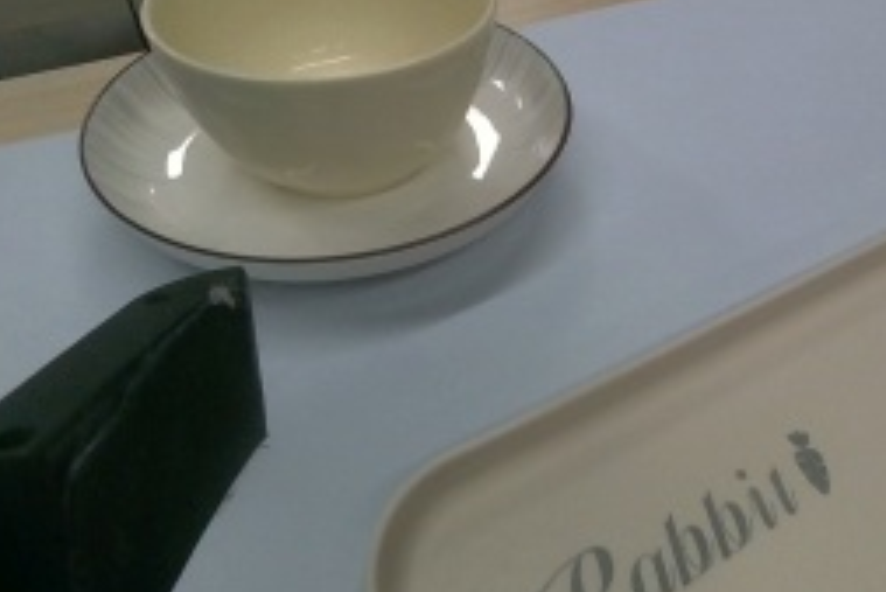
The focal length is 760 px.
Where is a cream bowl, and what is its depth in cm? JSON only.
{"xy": [316, 29], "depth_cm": 32.2}
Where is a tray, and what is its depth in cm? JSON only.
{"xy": [744, 509], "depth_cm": 20.7}
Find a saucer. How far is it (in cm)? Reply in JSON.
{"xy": [222, 218], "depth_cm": 27.7}
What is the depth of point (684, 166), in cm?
32.6
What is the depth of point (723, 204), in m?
0.31
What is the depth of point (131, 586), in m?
0.07
